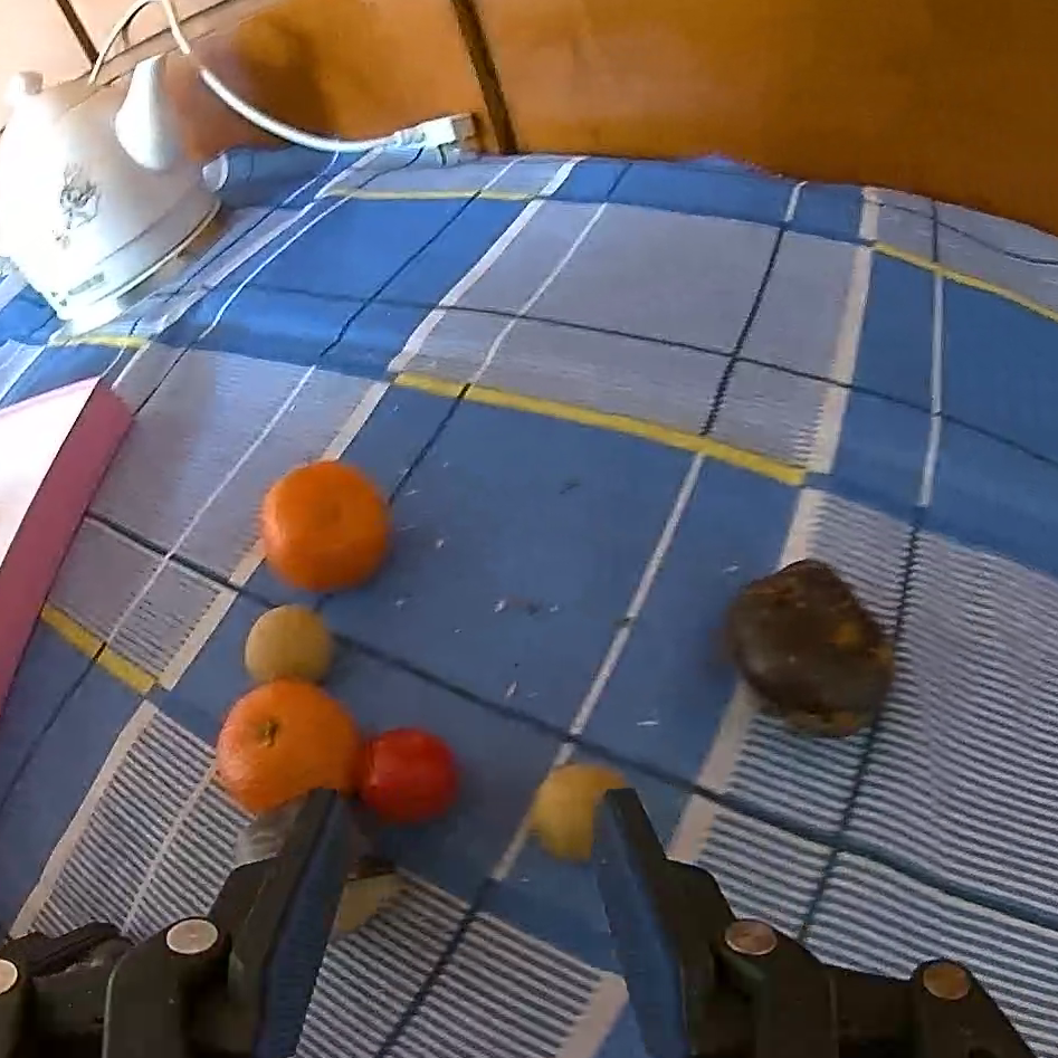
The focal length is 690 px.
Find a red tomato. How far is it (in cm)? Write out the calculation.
Pixel: (406, 766)
Edges: (361, 775), (457, 775)
Span in the image = 457 - 361 = 96 px
Real span ~ 2.4 cm
Distance from the camera = focal length * real span / span in the image = 690 * 2.4 / 96 = 17.2 cm
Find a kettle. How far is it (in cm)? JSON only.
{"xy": [89, 191], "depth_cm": 31.9}
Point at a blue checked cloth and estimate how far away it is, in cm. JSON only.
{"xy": [617, 388], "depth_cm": 23.6}
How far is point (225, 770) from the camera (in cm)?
16.8
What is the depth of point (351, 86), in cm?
37.6
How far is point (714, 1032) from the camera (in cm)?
6.2
